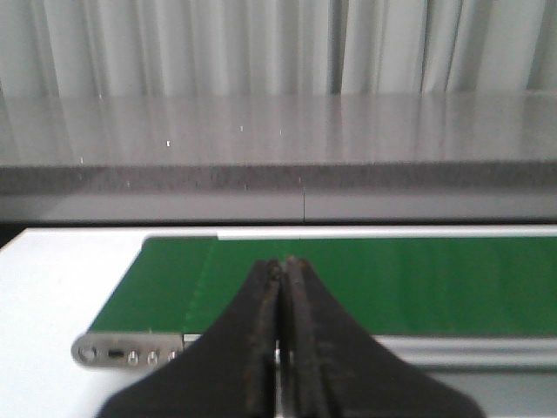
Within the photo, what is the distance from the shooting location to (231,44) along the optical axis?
0.989m

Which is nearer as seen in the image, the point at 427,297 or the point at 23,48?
the point at 427,297

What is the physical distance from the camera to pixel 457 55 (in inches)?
39.69

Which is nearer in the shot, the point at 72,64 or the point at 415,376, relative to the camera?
the point at 415,376

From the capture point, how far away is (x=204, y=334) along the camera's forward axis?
0.080 m

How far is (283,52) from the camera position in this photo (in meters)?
0.999

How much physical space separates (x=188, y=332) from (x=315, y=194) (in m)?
0.334

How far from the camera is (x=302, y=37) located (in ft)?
3.240

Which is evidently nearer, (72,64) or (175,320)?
(175,320)

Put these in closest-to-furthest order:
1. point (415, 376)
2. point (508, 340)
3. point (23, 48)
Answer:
point (415, 376) → point (508, 340) → point (23, 48)

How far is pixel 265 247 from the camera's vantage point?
439mm

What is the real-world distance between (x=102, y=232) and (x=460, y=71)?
2.855 ft

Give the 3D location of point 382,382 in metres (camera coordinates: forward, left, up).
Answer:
(0.064, -0.015, -0.029)

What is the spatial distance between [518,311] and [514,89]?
0.869 metres

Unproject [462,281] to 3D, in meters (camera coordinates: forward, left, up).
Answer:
(0.372, -0.159, -0.080)

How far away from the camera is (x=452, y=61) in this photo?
1.012m

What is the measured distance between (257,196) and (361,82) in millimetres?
541

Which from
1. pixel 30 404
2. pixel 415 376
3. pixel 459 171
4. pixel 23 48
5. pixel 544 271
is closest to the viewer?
pixel 415 376

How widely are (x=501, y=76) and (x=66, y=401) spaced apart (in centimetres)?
107.7

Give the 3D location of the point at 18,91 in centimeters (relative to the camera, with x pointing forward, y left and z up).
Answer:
(103.3, 62.5, 23.5)

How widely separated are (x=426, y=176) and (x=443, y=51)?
0.537 m

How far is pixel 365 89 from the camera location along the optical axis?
1.032 metres

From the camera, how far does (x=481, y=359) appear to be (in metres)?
0.314
